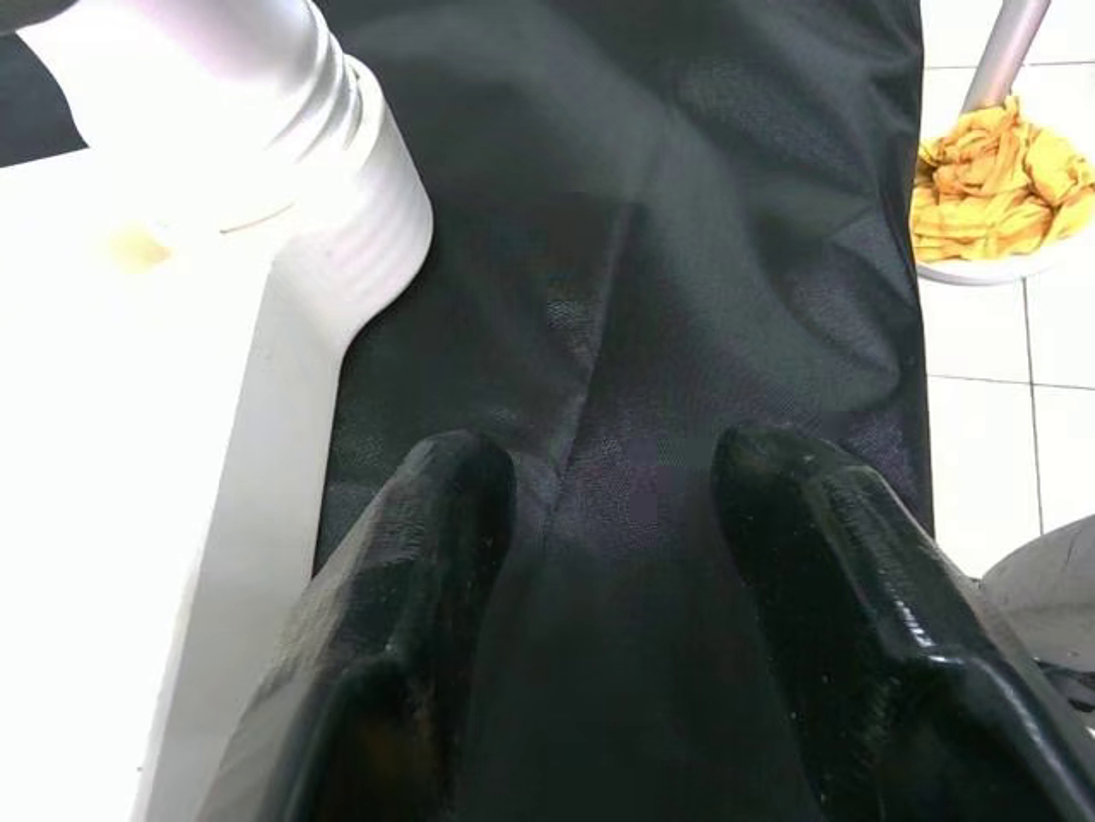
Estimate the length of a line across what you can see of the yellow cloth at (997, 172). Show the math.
True span ≈ 18.1 cm
Edge pixels: (987, 110), (1011, 252)
Apparent span = √((1011 − 987)² + (252 − 110)²) = 144 px
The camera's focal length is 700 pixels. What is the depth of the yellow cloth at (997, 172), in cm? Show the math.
Depth = focal length × true span ÷ apparent span = 700 × 18.1 ÷ 144 = 88.0 cm
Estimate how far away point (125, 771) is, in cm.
8.1
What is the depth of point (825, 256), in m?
0.14
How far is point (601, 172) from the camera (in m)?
0.15
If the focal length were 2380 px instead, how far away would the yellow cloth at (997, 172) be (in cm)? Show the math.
Depth = focal length × true span ÷ apparent span = 2380 × 18.1 ÷ 144 = 299.2 cm
